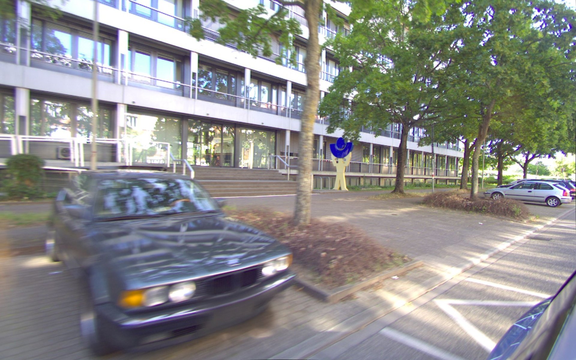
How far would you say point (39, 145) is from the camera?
1389cm

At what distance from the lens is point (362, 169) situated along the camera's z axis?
100 feet

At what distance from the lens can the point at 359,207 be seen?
11529 millimetres

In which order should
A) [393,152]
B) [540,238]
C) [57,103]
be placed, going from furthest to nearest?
1. [393,152]
2. [57,103]
3. [540,238]

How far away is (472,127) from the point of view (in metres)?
19.1

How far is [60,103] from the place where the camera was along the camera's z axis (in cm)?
1438

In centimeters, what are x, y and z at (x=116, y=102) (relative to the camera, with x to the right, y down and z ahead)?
(-852, -362, 1514)

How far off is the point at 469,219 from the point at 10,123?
62.3 ft

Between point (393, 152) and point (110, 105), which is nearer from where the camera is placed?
point (110, 105)

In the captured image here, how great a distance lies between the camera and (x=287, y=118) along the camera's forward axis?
22125mm

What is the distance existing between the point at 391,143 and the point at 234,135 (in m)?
18.7

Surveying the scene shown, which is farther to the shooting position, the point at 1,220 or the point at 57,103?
the point at 57,103

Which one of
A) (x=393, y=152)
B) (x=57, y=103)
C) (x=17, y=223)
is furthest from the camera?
(x=393, y=152)

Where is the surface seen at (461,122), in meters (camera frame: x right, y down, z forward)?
(10.17, -3.00, 17.08)

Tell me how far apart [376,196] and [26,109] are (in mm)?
16716

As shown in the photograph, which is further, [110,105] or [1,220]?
[110,105]

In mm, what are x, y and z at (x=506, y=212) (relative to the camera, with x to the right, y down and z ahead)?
(8275, 1287, 11067)

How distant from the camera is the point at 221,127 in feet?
74.1

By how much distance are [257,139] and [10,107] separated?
13683 mm

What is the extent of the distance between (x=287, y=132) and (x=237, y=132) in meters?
3.81

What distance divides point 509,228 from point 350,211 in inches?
181

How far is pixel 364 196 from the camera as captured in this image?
1585 centimetres

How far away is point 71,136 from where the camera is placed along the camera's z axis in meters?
14.7
